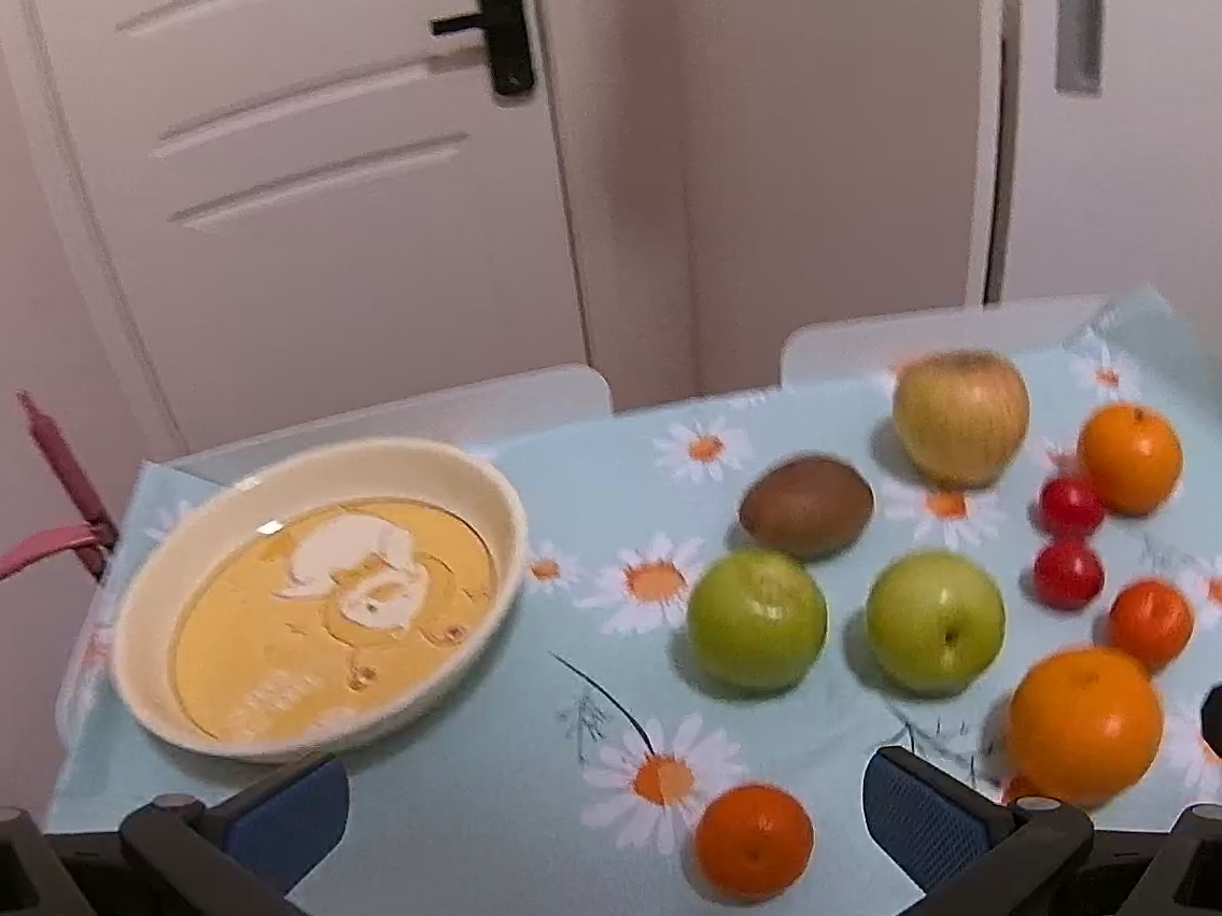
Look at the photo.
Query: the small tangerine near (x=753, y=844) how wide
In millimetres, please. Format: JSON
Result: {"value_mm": 37}
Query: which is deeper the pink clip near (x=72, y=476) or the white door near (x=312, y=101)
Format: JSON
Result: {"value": "white door"}
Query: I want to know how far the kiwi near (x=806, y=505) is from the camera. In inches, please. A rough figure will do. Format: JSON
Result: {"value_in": 13}
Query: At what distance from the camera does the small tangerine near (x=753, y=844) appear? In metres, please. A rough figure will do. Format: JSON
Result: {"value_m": 0.23}
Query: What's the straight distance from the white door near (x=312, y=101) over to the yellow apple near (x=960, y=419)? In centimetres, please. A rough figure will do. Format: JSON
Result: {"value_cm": 107}
